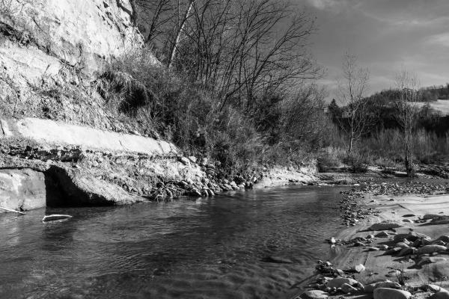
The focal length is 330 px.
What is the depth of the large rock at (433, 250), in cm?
280.2
